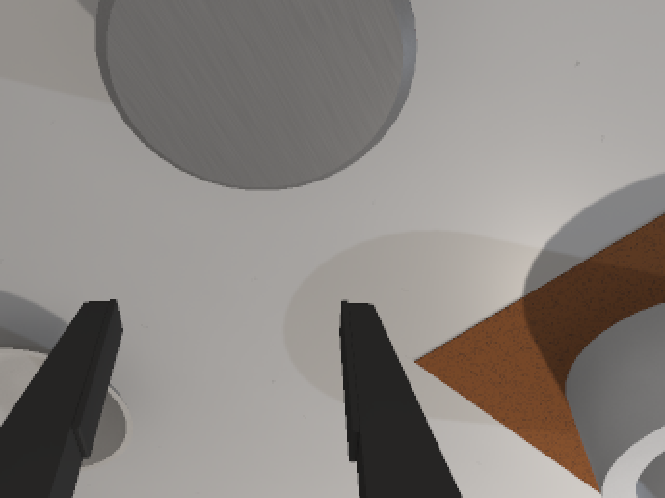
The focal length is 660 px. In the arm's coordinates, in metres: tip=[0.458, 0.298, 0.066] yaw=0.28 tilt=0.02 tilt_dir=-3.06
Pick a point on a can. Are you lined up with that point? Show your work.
Can: pixel (257, 29)
Where the gripper would land: (259, 89)
Error right in the picture ≈ 0.000 m
Error up in the picture ≈ 0.017 m
Picture right, in the arm's axes = (cos(yaw), sin(yaw)) = (cos(0.28), sin(0.28)) = (0.961, 0.276)
Picture up, in the arm's axes = (-sin(yaw), cos(yaw)) = (-0.276, 0.961)
Move = error right * picture right + error up * picture up = 0.000 * (0.961, 0.276) + 0.017 * (-0.276, 0.961) = (-0.005, 0.016) m
Target = tip + move = (0.458, 0.298) + (-0.005, 0.016) = (0.453, 0.314) m
Distance to move = sqrt((-0.005)^2 + 0.016^2) = 0.017 m
Lined up (within 0.02 m)? 0.017 < 0.02, so yes
